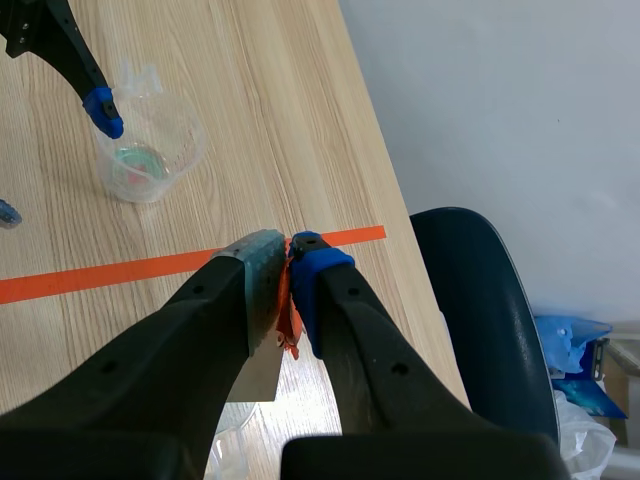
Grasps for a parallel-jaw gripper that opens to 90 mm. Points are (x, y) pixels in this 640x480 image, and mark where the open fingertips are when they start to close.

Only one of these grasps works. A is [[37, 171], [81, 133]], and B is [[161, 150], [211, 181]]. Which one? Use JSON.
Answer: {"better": "B", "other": "misses"}

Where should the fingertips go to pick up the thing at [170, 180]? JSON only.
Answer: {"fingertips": [[163, 156], [212, 163]]}

